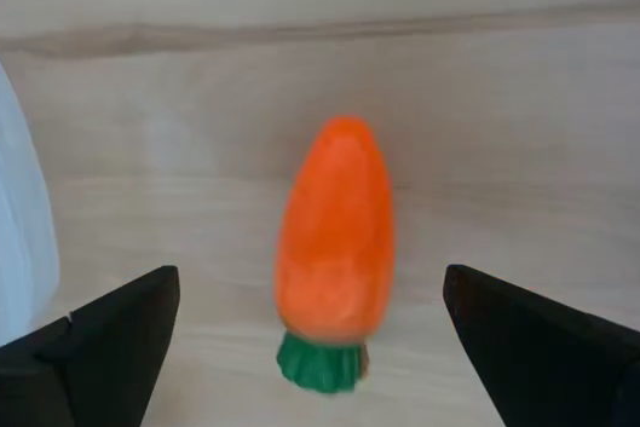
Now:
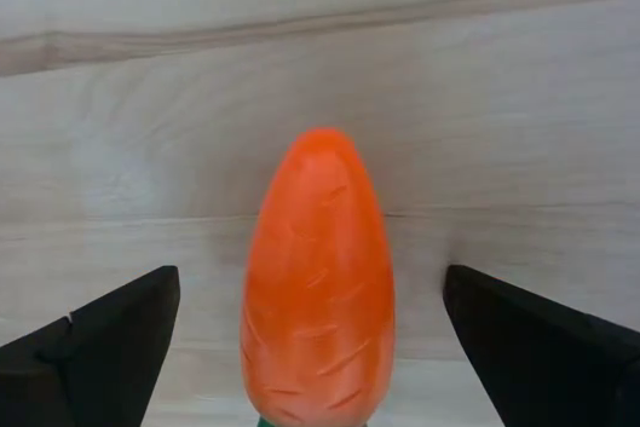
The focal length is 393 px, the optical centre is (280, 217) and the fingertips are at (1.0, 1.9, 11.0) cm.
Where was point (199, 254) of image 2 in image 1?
[243, 207]
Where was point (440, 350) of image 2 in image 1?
[430, 297]
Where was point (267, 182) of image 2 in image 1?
[301, 154]
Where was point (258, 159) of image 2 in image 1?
[294, 135]
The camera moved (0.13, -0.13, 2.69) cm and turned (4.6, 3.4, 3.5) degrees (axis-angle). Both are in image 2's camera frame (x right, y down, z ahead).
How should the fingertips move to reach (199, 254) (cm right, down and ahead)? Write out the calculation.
In image 1: (243, 207)
Lens distortion: small
Without the rotation = (243, 207) rotated by (-4.6, -3.4, -3.5) degrees = (220, 242)
Shift in x = 220 - 199 = 21 px
Pixels from centre = 220 - 280 = -60 px
Depth = (focal length · move right - pixels from centre · move ahead) / shift = (393 · 0.13 - (-60) · 2.69) / 21 = (51.09 - (-161.4)) / 21 = 212.49 / 21 = 10.1 cm
Right of the camera = (x - centre x) · depth / focal length = (199 - 280) · 10.1 / 393 = -2.1 cm
Down from the camera = (y - centre y) · depth / focal length = (254 - 217) · 10.1 / 393 = 1.0 cm
From the fingertips = (right, down, depth) - fingertips = (-2.1, 1.0, 10.1) - (1.0, 1.9, 11.0) = (-3.1, -0.9, -0.9) cm
Would closing now pinch that exact spot? maybe
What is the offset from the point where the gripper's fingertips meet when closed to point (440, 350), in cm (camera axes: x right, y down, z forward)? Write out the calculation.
In image 1: (430, 297)
Lens distortion: small
Without the rotation = (430, 297) rotated by (-4.6, -3.4, -3.5) degrees = (412, 320)
Shift in y = 320 - 350 = -30 px
Pixels from centre = 320 - 217 = 103 px
Depth = (focal length · move down - pixels from centre · move ahead) / shift = (393 · (-0.13) - 103 · 2.69) / (-30) = (-51.09 - 277.07) / (-30) = -328.16 / (-30) = 10.9 cm
Right of the camera = (x - centre x) · depth / focal length = (440 - 280) · 10.9 / 393 = 4.4 cm
Down from the camera = (y - centre y) · depth / focal length = (350 - 217) · 10.9 / 393 = 3.7 cm
From the fingertips = (right, down, depth) - fingertips = (4.4, 3.7, 10.9) - (1.0, 1.9, 11.0) = (3.4, 1.8, -0.1) cm
Would closing now pinch that exact spot? maybe
